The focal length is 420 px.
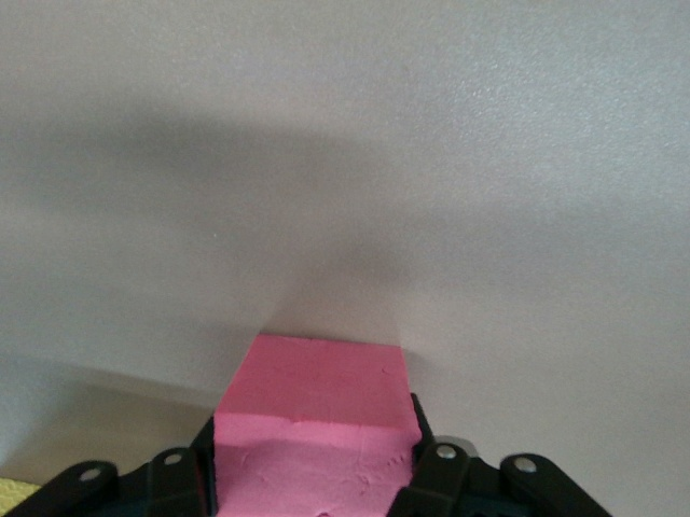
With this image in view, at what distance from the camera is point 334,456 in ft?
0.38

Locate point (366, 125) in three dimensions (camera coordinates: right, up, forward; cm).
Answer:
(0.6, 4.8, 14.7)

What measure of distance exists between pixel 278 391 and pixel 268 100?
3.87 inches

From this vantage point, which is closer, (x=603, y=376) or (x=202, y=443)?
(x=202, y=443)

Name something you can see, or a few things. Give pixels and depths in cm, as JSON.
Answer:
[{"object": "red cube", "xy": [313, 414], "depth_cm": 11.6}]

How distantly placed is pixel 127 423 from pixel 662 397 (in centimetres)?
23.6

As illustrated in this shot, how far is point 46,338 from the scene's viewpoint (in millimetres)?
178

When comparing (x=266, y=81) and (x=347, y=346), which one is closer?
(x=266, y=81)

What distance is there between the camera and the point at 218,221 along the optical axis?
0.16 metres

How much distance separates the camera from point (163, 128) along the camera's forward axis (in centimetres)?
15.1

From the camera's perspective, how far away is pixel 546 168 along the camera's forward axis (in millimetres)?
150

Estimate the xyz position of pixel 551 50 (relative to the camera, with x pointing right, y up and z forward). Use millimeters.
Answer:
(69, 71, 139)

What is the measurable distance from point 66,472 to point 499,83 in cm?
17.2

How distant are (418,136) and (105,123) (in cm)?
11.4

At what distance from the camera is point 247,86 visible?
0.14 metres

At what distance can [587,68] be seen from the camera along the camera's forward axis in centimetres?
14.0

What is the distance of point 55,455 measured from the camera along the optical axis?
0.644 feet

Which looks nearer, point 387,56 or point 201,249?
point 387,56
